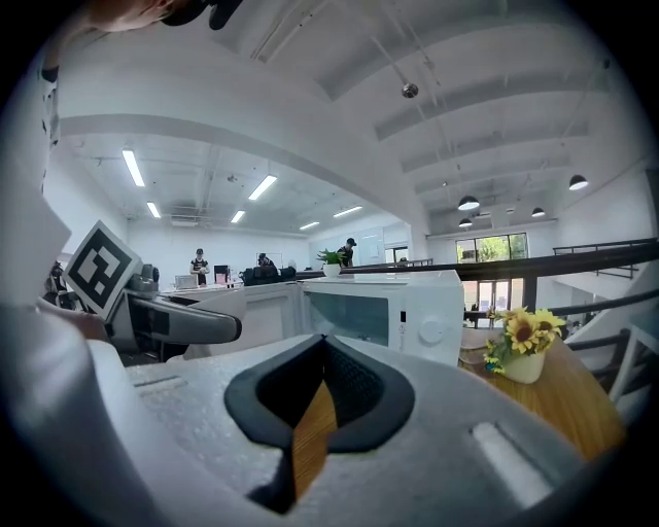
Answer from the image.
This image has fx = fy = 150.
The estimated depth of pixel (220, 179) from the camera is 3.1m.
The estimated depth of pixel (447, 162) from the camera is 2.9m.
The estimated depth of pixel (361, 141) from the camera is 2.3m.
